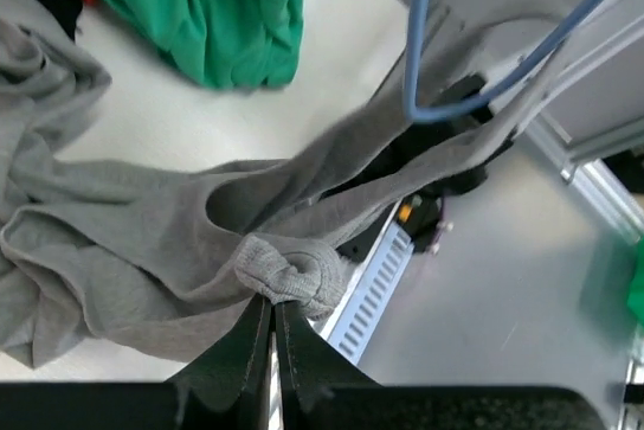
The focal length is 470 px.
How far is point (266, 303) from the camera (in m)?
0.134
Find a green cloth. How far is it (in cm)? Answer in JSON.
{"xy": [211, 15], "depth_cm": 38.7}
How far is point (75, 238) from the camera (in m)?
0.321
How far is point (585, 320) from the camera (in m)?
0.609
